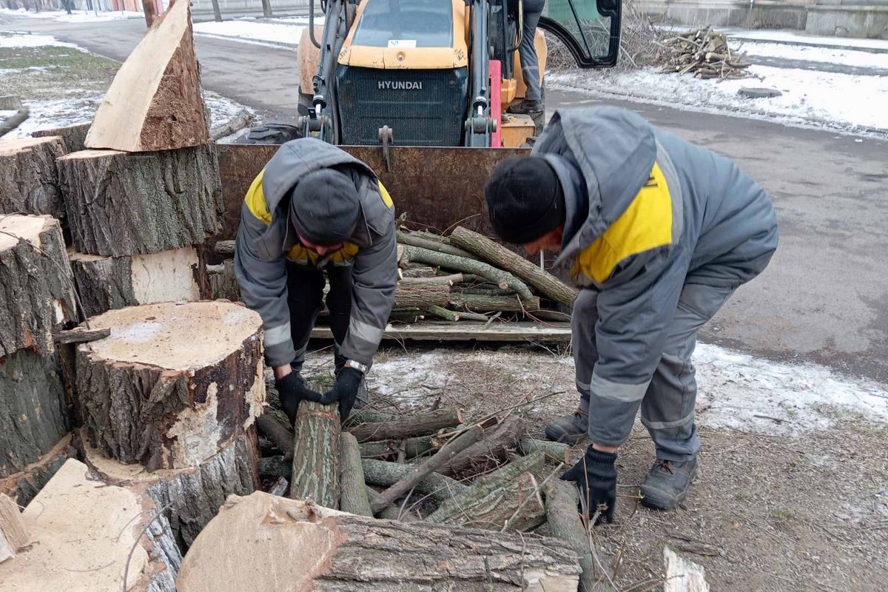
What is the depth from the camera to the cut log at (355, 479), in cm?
271.5
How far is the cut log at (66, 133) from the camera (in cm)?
354.9
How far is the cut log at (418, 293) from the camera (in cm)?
434.4
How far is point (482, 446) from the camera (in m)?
3.080
